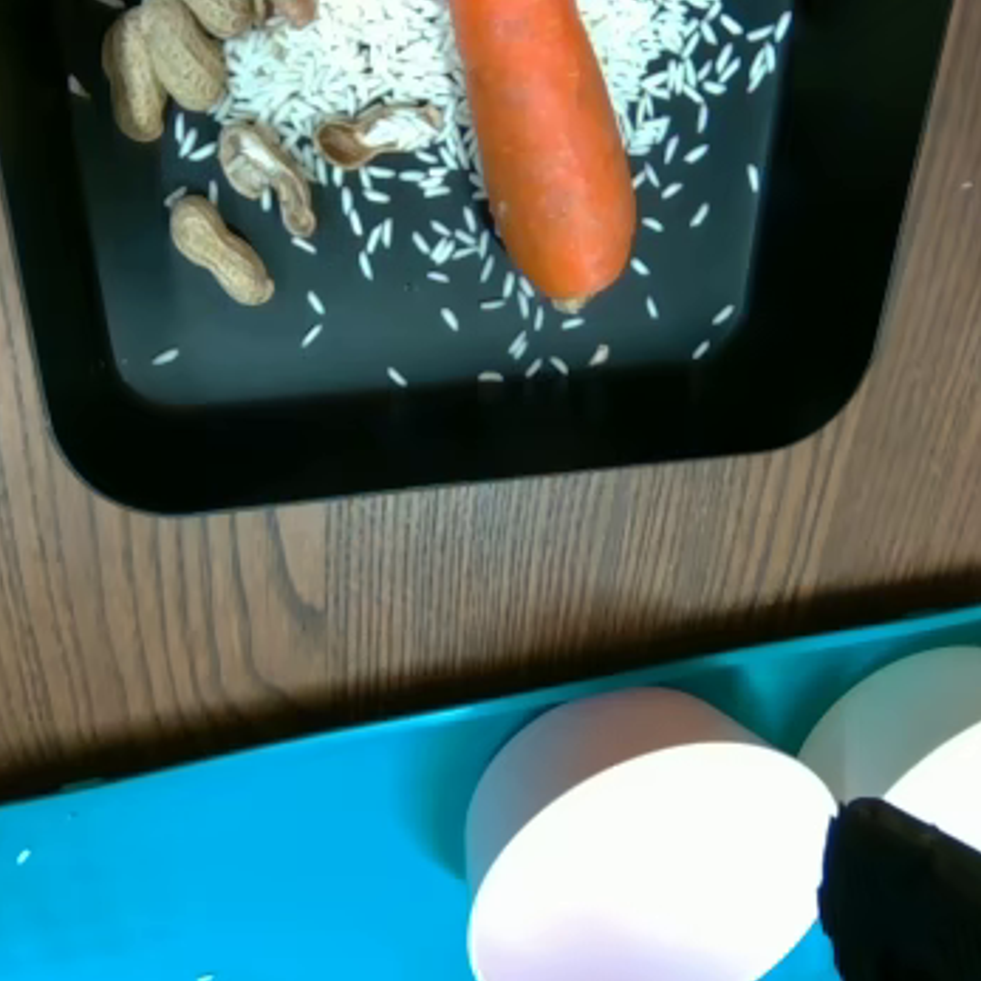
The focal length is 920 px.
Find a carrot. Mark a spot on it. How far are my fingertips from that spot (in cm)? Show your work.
Where the fingertips would meet: at (381, 834), depth ≈ 9.5 cm
Carrot: at (547, 128), depth ≈ 18.6 cm
Forward = object depth - fingertip depth = 18.6 - 9.5 = 9.1 cm
Right of the fingertips ≈ 3.3 cm
Down from the fingertips ≈ -11.1 cm
Distance = sqrt(forward^2 + right^2 + down^2) = sqrt(9.1^2 + 3.3^2 + (-11.1)^2) = 14.7 cm
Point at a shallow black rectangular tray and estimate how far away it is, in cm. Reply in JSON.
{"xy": [269, 422], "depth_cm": 22.9}
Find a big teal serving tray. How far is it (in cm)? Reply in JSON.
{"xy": [233, 883], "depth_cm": 30.1}
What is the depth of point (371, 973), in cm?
33.5
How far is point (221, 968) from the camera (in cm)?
31.8
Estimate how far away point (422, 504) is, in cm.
25.6
